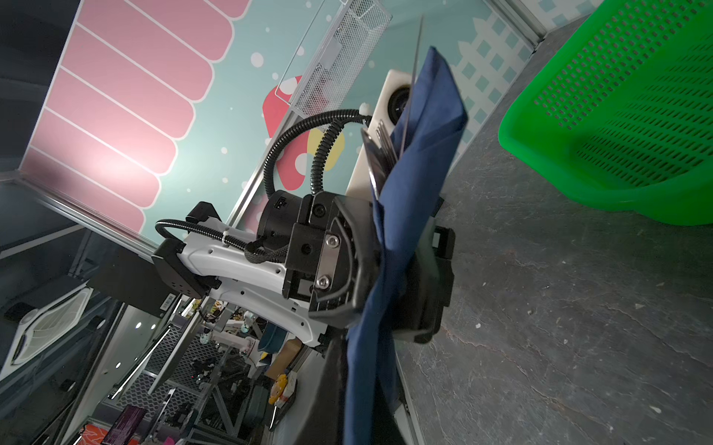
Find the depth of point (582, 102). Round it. 35 centimetres
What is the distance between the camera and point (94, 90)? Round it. 61 centimetres
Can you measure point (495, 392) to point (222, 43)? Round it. 81 centimetres
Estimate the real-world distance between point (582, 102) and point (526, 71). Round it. 31 centimetres
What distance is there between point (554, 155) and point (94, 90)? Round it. 97 centimetres
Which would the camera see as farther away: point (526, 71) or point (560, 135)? point (526, 71)
